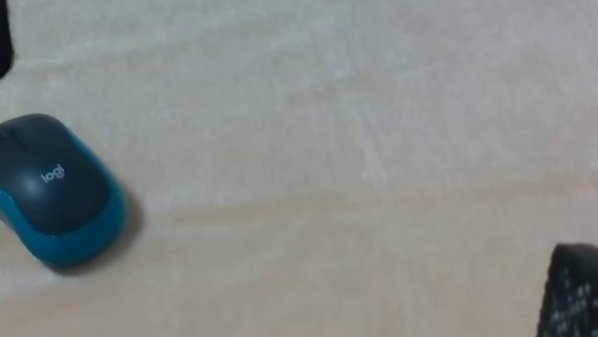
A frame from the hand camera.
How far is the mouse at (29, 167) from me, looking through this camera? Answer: about 40.3 centimetres
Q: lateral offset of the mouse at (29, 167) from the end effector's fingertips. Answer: 7.1 centimetres left
